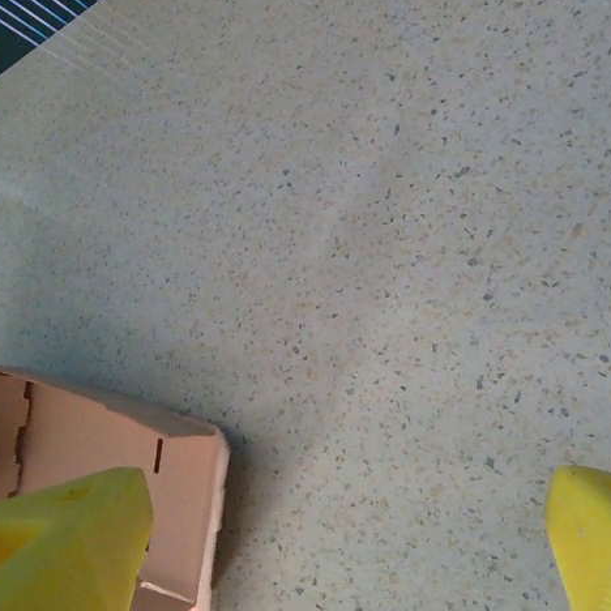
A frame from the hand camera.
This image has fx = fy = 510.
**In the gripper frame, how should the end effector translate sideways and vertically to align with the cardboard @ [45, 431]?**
Move the gripper 207 millimeters to the left and 164 millimeters down.

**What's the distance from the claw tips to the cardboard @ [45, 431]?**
Around 336 millimeters to the cardboard @ [45, 431].

